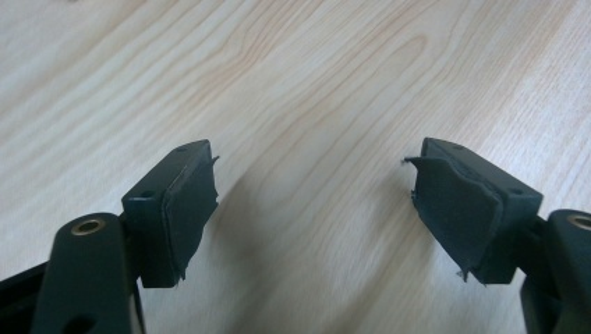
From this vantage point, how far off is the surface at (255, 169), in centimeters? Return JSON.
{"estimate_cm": 11.3}

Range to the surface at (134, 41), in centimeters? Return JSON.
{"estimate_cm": 13.9}

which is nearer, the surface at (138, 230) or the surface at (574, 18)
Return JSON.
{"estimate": "surface at (138, 230)"}

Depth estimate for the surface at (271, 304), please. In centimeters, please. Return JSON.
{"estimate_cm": 9.6}

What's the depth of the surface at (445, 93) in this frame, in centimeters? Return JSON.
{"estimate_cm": 12.2}

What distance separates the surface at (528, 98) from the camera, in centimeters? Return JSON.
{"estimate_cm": 12.0}

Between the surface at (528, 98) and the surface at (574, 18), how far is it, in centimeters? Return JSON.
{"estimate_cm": 5.2}

